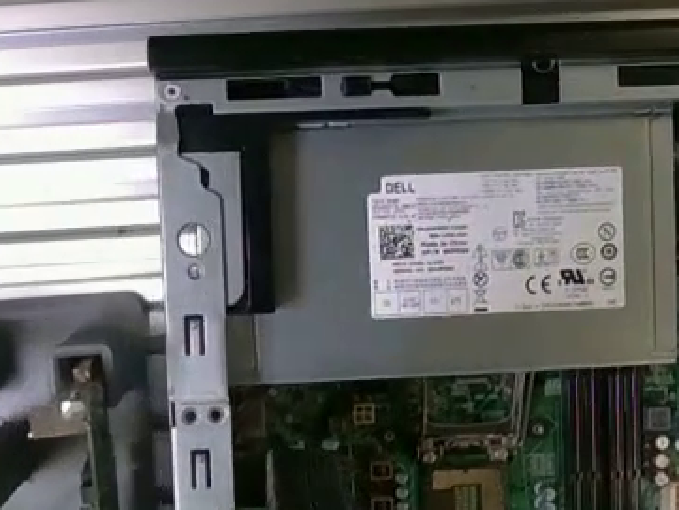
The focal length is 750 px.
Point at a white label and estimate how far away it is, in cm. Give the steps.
Pixel: (499, 241)
Opposite edges: (368, 247), (624, 238)
Apparent span = sqrt((624 - 368)^2 + (247 - 238)^2) = 256 px
Physical span ≈ 7.8 cm
Depth = focal length * physical span / apparent span = 750 * 7.8 / 256 = 22.9 cm
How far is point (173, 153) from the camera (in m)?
0.206
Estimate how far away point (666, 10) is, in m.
0.369
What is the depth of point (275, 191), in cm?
22.1
